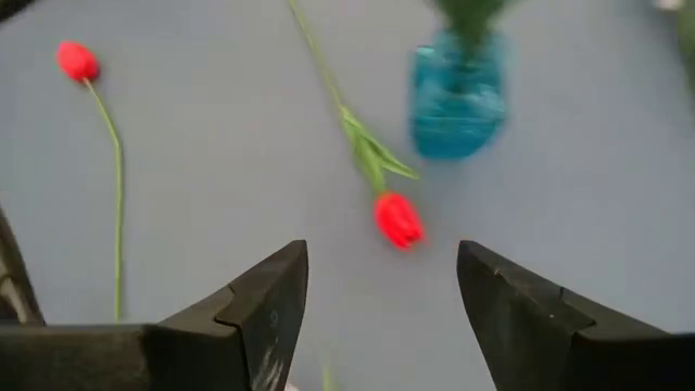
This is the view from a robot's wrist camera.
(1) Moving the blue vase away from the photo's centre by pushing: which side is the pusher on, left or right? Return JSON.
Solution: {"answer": "left"}
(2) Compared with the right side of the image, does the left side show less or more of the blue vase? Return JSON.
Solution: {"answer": "less"}
